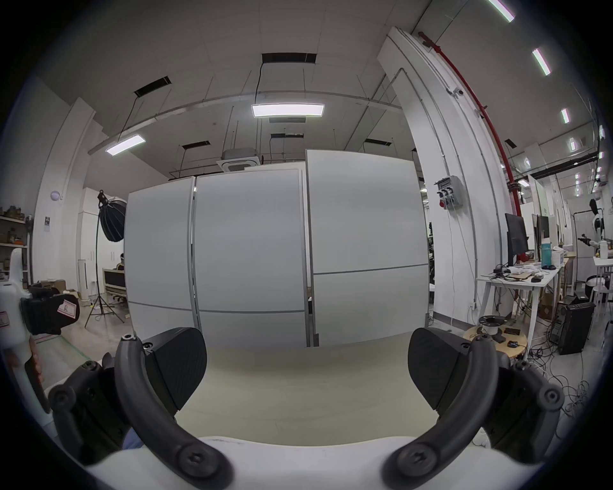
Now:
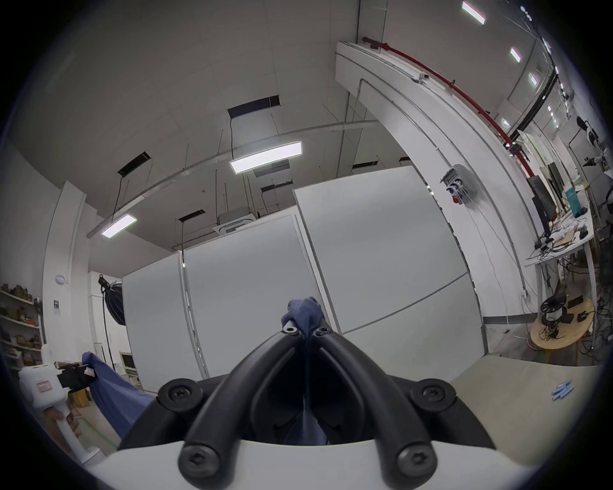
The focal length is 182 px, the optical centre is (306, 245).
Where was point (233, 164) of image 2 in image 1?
[254, 108]
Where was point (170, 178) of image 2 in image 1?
[188, 107]
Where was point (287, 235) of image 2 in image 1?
[291, 186]
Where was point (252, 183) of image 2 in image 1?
[264, 127]
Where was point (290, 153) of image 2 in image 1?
[310, 112]
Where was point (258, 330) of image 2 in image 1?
[248, 255]
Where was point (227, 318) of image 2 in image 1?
[224, 241]
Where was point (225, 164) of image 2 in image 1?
[245, 105]
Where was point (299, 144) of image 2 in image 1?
[322, 106]
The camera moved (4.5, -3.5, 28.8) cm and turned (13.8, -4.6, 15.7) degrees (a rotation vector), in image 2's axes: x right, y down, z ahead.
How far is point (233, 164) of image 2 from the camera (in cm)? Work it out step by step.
Same point in image 1: (254, 108)
Lens distortion: too large to triangulate
Depth by eye: about 263.5 cm
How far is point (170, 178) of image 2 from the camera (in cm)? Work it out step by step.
Same point in image 1: (188, 107)
Lens distortion: too large to triangulate
Depth by eye: about 318.3 cm
